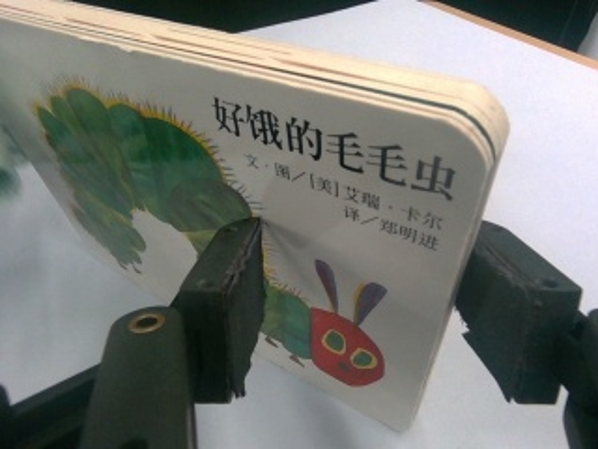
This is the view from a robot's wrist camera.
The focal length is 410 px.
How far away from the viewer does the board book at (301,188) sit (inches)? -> roughly 3.3 inches
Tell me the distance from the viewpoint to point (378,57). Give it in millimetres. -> roughly 384 millimetres
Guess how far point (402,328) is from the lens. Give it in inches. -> roughly 3.7 inches
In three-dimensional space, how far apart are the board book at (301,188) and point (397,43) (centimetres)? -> roughly 37.6 centimetres
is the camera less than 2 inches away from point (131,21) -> nope
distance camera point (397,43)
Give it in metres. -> roughly 0.403 metres
